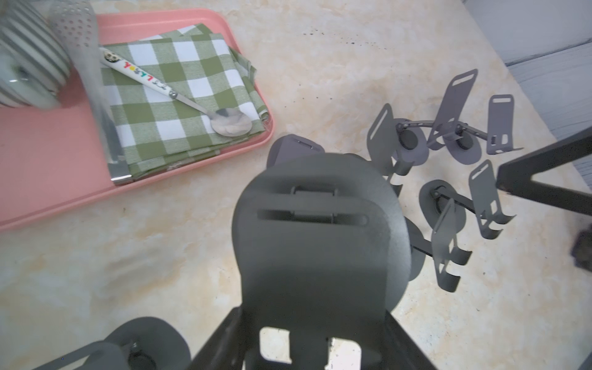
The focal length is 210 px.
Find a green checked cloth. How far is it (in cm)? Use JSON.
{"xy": [167, 135], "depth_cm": 23.0}
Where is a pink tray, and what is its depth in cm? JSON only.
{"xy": [71, 170], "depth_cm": 21.0}
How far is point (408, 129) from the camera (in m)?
0.350
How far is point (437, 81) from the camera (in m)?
0.414
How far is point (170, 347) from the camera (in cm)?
18.9
